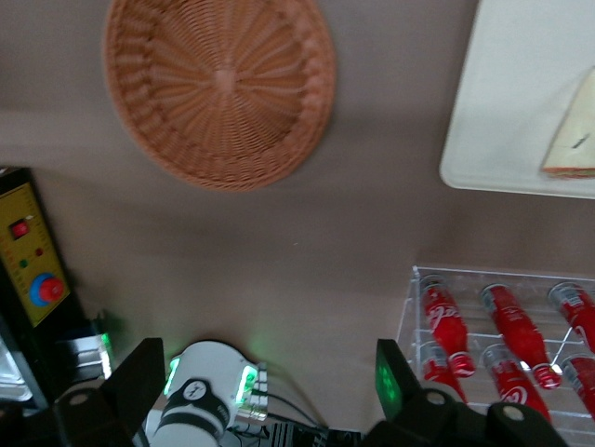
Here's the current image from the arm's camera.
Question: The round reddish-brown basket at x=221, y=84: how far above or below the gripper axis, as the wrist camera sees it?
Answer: Up 19.2 centimeters.

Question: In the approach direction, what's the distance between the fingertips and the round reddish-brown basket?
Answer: About 36.7 centimeters.

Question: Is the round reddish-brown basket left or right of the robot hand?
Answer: Left.

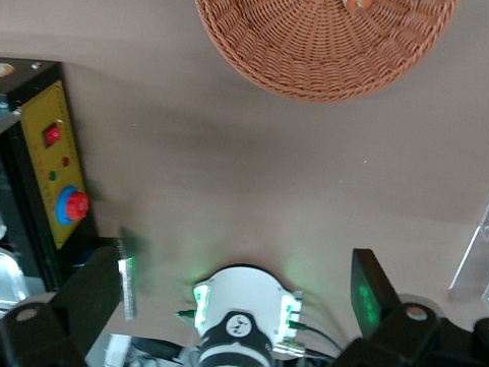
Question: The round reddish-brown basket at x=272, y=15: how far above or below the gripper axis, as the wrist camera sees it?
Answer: Up 13.5 centimeters.

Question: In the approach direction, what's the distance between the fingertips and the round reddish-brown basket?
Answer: About 34.8 centimeters.

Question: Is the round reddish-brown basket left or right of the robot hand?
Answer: Right.

